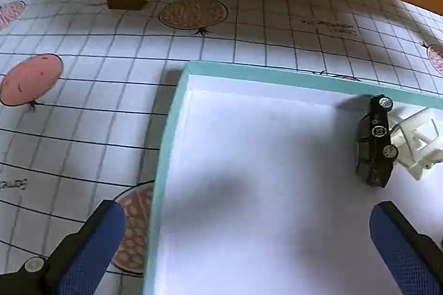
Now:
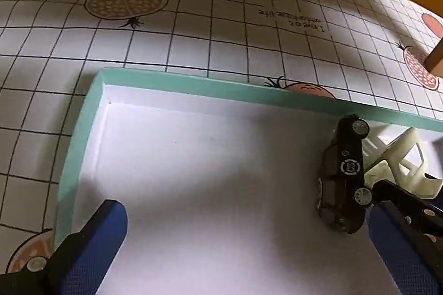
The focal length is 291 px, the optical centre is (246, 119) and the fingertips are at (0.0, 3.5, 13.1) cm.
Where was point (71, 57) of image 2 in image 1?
[154, 58]
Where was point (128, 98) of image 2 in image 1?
[207, 85]
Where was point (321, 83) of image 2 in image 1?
[356, 76]
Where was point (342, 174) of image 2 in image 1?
[373, 136]
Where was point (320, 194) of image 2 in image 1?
[357, 155]
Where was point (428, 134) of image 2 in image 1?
out of view
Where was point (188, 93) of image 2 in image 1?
[254, 80]
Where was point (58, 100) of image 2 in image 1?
[147, 89]
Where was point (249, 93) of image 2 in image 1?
[301, 80]
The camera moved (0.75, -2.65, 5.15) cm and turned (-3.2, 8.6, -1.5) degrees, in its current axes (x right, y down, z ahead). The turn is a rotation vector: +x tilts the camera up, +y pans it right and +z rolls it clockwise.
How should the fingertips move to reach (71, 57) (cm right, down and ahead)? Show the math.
Same point in image 1: (154, 58)
Lens distortion: too large to triangulate
Depth by eye ≈ 17.1 cm
Right of the camera ≈ -12.0 cm
Down from the camera ≈ -4.3 cm
From the fingertips = (right, down, depth) - fingertips = (-12.0, -4.3, 17.1) - (0.0, 3.5, 13.1) = (-12.0, -7.8, 4.0) cm
Between the fingers? no
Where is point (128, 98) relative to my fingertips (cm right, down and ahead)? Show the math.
Same point in image 1: (207, 85)
Lens distortion: too large to triangulate
Depth by eye ≈ 15.7 cm
Right of the camera ≈ -6.8 cm
Down from the camera ≈ -1.2 cm
From the fingertips = (right, down, depth) - fingertips = (-6.8, -1.2, 15.7) - (0.0, 3.5, 13.1) = (-6.8, -4.7, 2.6) cm
Between the fingers? no
